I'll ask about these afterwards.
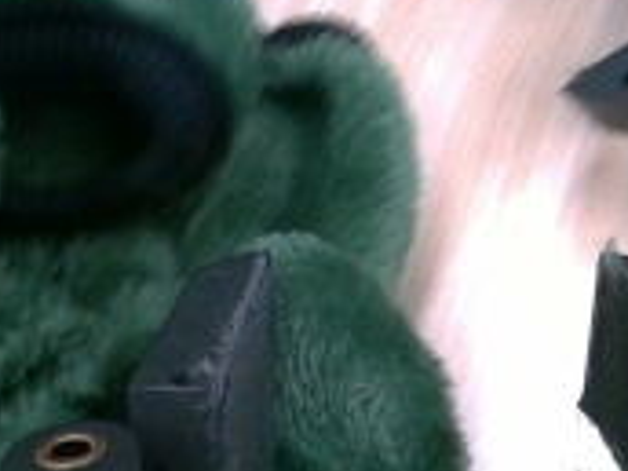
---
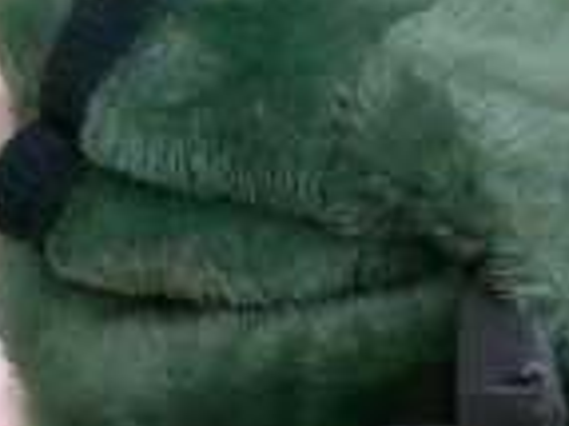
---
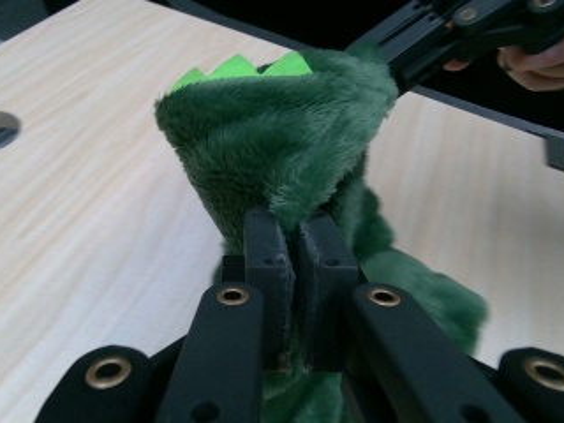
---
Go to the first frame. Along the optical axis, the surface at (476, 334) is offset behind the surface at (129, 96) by 3.9 centimetres.
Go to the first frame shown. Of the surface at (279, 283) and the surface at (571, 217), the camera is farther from the surface at (571, 217).
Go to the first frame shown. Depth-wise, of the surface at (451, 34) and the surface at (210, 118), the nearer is the surface at (210, 118).
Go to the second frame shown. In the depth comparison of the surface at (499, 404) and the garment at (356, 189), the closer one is the surface at (499, 404).
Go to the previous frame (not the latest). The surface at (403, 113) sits 9.9 centimetres from the camera.
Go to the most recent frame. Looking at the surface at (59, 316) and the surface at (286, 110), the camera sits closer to the surface at (286, 110).
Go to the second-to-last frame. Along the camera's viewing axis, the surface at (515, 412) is 7.5 centimetres out.
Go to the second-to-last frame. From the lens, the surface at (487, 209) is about 9.2 centimetres away.
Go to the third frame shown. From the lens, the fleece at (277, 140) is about 9.7 centimetres away.
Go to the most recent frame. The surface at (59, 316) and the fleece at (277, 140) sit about 18.5 centimetres from each other.
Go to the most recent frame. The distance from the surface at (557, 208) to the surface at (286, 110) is 31.6 centimetres.
